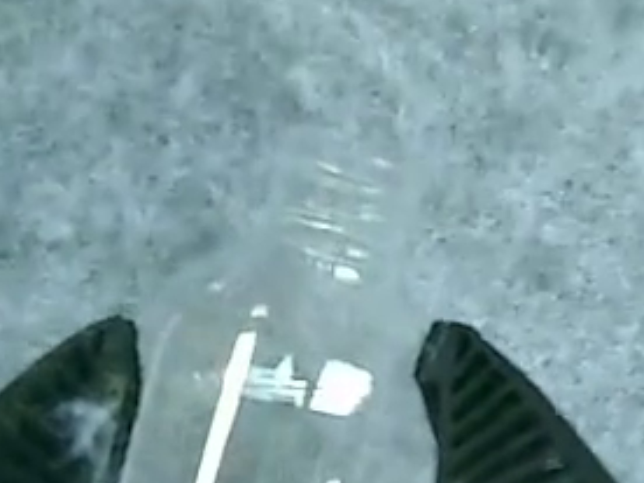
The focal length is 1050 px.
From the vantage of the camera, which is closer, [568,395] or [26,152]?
[26,152]

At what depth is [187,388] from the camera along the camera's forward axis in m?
0.157

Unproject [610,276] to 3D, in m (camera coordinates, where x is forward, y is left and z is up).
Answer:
(0.161, -0.044, -0.005)

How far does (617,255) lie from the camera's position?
0.160 m

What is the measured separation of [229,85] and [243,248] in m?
0.024

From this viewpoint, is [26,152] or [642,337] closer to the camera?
[26,152]

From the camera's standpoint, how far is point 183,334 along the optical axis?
154 mm

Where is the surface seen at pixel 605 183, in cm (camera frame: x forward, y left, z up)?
(15.7, -4.2, 0.9)

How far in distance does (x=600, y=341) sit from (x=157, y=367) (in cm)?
6.7

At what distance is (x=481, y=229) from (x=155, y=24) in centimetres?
5.6

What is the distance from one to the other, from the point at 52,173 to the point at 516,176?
6.7 centimetres

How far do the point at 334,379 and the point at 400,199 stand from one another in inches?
1.14

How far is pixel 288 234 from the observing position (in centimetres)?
15.2

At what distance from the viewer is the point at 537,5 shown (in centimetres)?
14.8

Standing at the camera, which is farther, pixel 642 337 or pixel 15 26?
pixel 642 337

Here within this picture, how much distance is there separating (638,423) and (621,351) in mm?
13

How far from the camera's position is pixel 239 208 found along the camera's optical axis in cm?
15.0

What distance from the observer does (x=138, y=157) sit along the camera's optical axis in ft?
0.480

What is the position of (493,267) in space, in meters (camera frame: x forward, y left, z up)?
(0.158, -0.026, -0.004)

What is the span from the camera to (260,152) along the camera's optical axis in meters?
0.148

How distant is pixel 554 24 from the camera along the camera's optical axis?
14.9cm
